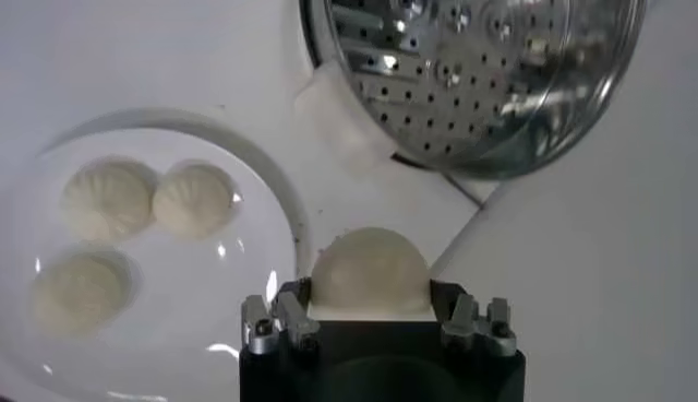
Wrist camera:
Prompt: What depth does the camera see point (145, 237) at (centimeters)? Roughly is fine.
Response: 42 cm

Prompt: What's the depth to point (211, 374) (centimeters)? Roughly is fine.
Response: 49 cm

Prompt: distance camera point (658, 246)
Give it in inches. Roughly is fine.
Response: 22 in

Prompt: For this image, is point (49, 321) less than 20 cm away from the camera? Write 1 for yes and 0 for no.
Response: 0

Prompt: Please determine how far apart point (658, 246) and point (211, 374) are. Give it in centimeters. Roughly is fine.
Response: 70 cm

